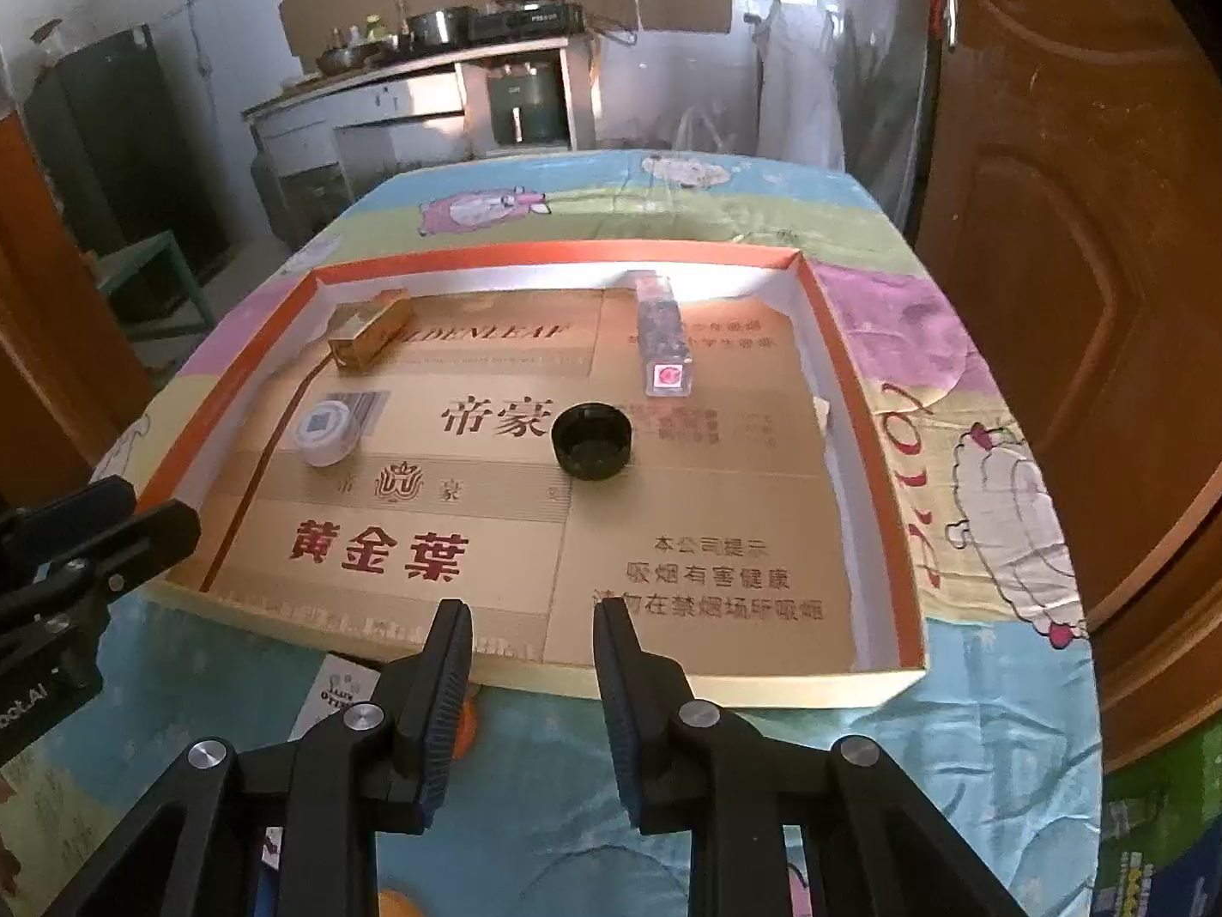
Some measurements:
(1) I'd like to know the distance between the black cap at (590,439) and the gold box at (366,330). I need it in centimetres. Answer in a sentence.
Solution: From the black cap at (590,439) to the gold box at (366,330) it is 13.9 cm.
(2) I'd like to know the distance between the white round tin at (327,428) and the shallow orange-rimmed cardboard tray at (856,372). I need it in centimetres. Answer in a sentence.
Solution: From the white round tin at (327,428) to the shallow orange-rimmed cardboard tray at (856,372) it is 22.2 cm.
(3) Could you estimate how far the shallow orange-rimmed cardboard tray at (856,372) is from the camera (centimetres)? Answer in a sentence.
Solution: Seen from the camera, the shallow orange-rimmed cardboard tray at (856,372) lies at a depth of 17.8 cm.
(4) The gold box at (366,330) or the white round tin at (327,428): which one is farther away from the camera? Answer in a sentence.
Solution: Between the white round tin at (327,428) and the gold box at (366,330), the one that lies farther from the camera is the gold box.
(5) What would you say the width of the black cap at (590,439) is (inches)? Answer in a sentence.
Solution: Measured across, the black cap at (590,439) comes to 1.2 in.
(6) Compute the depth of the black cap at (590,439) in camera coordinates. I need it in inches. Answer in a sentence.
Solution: The depth of the black cap at (590,439) is 8.1 in.
